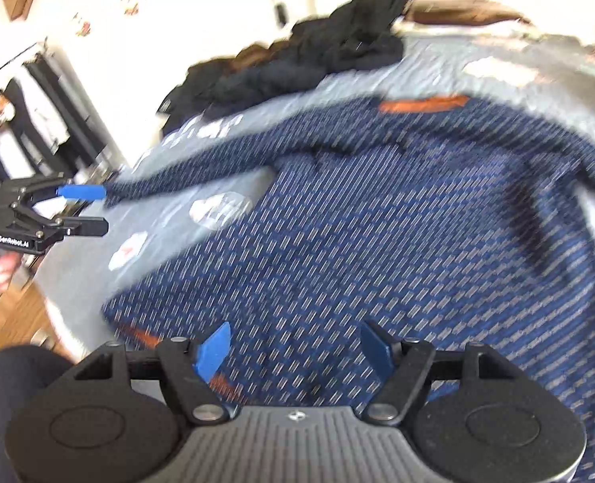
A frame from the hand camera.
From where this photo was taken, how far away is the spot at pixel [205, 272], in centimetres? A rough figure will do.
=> 29
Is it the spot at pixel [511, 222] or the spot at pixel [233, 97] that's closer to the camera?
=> spot at pixel [511, 222]
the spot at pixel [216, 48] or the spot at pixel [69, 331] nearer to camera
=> spot at pixel [69, 331]
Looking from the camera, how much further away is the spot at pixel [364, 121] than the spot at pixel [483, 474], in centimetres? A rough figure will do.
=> 36
